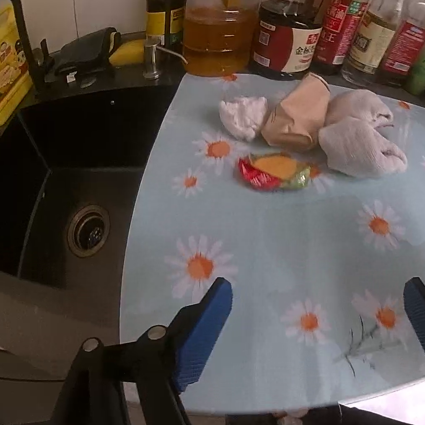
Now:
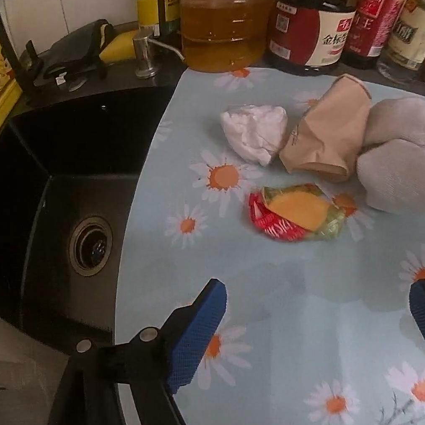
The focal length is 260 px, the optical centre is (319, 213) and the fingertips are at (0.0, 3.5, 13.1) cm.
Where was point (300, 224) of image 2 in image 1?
[276, 175]
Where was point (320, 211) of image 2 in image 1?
[291, 166]
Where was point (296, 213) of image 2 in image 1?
[273, 168]
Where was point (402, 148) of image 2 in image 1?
[352, 122]
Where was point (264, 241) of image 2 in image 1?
[250, 190]
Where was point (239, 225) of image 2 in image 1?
[230, 181]
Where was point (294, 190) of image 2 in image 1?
[272, 155]
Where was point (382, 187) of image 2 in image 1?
[338, 151]
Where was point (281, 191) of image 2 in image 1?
[262, 156]
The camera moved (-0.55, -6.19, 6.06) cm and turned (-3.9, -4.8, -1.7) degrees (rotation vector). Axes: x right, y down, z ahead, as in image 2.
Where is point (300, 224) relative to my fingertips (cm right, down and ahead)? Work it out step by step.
Same point in image 1: (276, 175)
Lens distortion: small
Corrected for the turn = (276, 175) rotated by (3.9, 4.8, 1.7) degrees = (299, 156)
Disparity in y = 156 - 224 = -68 px
Pixels from centre = 156 - 213 = -57 px
Depth = (focal length × move down - pixels from centre × move ahead) / disparity = (260 × (-6.19) - (-57) × 6.06) / (-68) = (-1609.4 - (-345.42)) / (-68) = -1263.98 / (-68) = 18.6 cm
Right of the camera = (x - centre x) × depth / focal length = (300 - 319) × 18.6 / 260 = -1.4 cm
Down from the camera = (y - centre y) × depth / focal length = (224 - 213) × 18.6 / 260 = 0.8 cm
From the fingertips = (right, down, depth) - fingertips = (-1.4, 0.8, 18.6) - (0.0, 3.5, 13.1) = (-1.4, -2.7, 5.5) cm
Is that point where the fingertips would close? no
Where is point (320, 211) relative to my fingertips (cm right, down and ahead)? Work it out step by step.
Same point in image 1: (291, 166)
Lens distortion: small
Corrected for the turn = (291, 166) rotated by (3.9, 4.8, 1.7) degrees = (314, 147)
Disparity in y = 147 - 211 = -64 px
Pixels from centre = 147 - 213 = -66 px
Depth = (focal length × move down - pixels from centre × move ahead) / disparity = (260 × (-6.19) - (-66) × 6.06) / (-64) = (-1609.4 - (-399.96)) / (-64) = -1209.44 / (-64) = 18.9 cm
Right of the camera = (x - centre x) × depth / focal length = (320 - 319) × 18.9 / 260 = 0.1 cm
Down from the camera = (y - centre y) × depth / focal length = (211 - 213) × 18.9 / 260 = -0.1 cm
From the fingertips = (right, down, depth) - fingertips = (0.1, -0.1, 18.9) - (0.0, 3.5, 13.1) = (0.1, -3.6, 5.8) cm
Is that point where the fingertips would close? no
